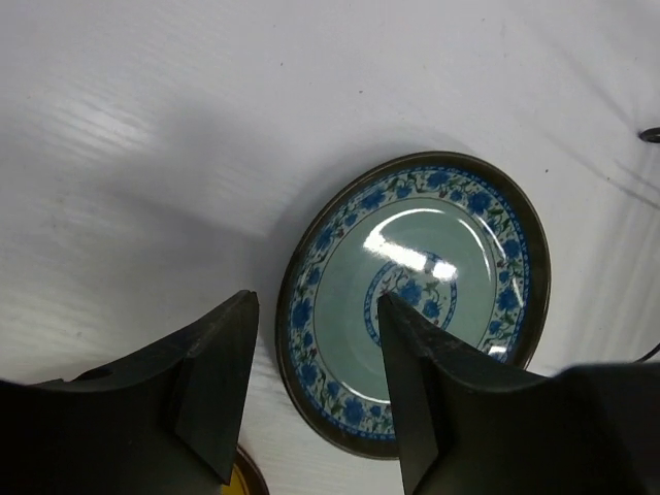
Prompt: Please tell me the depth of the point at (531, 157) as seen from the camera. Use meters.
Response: 0.216

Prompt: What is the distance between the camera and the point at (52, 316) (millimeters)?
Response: 148

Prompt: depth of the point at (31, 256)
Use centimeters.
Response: 14.2

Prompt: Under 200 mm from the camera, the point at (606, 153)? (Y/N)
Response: N

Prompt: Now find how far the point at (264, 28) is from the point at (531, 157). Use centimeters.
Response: 15.1

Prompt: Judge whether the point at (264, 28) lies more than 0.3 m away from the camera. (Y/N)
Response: N

